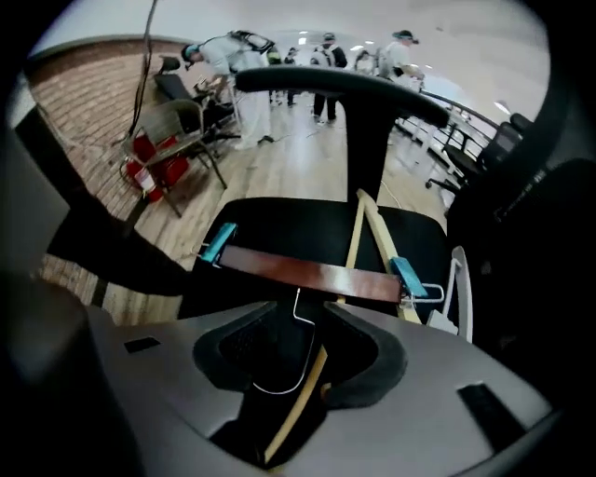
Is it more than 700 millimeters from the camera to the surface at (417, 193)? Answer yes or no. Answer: yes
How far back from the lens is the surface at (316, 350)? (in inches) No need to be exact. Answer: Its depth is about 5 inches.
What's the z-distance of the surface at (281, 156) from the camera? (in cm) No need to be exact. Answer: 131 centimeters or so.
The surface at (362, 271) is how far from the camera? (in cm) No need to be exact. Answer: 15 centimeters, roughly.
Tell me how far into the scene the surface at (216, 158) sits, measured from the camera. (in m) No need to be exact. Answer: 1.42 meters or so.
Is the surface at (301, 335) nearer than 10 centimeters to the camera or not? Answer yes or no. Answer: no
